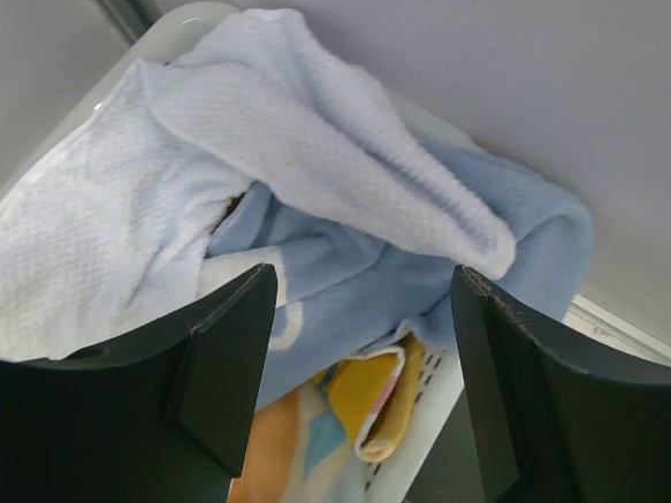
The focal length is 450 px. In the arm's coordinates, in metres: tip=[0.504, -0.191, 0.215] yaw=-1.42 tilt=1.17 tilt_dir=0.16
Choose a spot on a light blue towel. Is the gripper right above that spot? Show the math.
Light blue towel: at (364, 290)
Spot straight below the gripper: (369, 319)
Gap right in the picture ~ -0.003 m
Gap up in the picture ~ 0.018 m
Picture right, in the arm's axes = (cos(yaw), sin(yaw)) = (cos(-1.42), sin(-1.42)) = (0.150, -0.989)
Picture up, in the arm's axes = (-sin(yaw), cos(yaw)) = (0.989, 0.150)
Move = gap right * picture right + gap up * picture up = -0.003 * (0.150, -0.989) + 0.018 * (0.989, 0.150) = (0.017, 0.006) m
Target = tip + move = (0.504, -0.191) + (0.017, 0.006) = (0.521, -0.185) m
Length of the move = sqrt(0.017**2 + 0.006**2) = 0.018 m
Lined up (within 0.02 m)? 0.018 < 0.02, so yes
